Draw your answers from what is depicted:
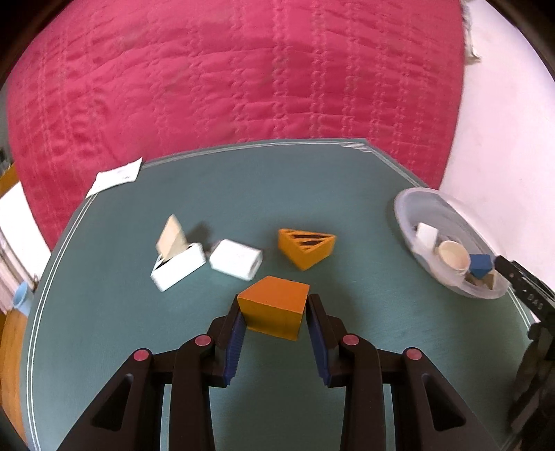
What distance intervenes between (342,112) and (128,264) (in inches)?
23.87

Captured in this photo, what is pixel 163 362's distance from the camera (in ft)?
0.225

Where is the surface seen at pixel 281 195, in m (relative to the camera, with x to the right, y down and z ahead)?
(0.004, -0.073, 0.321)

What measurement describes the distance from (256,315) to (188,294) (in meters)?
0.122

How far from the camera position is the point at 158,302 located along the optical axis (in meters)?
0.185

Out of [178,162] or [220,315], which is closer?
[220,315]

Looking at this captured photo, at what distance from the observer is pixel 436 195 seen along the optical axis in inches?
11.79

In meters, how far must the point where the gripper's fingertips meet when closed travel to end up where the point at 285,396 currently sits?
0.081

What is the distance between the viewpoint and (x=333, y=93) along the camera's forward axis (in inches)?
17.96

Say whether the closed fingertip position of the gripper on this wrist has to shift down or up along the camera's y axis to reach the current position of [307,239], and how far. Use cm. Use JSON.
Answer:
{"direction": "up", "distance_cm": 3.8}

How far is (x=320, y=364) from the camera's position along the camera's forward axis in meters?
0.076

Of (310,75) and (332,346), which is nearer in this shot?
(332,346)

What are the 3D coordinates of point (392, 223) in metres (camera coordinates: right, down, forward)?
(0.166, -0.030, 0.282)

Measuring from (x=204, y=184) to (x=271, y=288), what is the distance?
29.5 centimetres

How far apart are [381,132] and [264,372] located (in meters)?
0.696

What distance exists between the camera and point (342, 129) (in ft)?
1.749

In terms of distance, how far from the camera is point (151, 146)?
1.426 ft

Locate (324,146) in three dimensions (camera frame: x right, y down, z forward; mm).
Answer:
(114, -245, 493)

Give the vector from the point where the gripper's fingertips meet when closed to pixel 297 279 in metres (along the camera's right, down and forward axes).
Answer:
(0.019, 0.001, 0.081)

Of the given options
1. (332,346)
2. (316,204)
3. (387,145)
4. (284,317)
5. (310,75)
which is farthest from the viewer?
(387,145)

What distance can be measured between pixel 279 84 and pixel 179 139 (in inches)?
11.12

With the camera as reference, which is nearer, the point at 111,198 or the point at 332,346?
the point at 332,346

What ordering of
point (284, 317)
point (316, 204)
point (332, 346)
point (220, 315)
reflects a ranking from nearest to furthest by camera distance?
1. point (332, 346)
2. point (284, 317)
3. point (220, 315)
4. point (316, 204)

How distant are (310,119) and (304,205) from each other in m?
0.343

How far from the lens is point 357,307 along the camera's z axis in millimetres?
188

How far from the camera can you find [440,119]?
0.534m

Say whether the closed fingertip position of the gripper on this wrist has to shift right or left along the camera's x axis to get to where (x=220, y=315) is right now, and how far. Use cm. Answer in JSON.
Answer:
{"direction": "left", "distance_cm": 5.3}
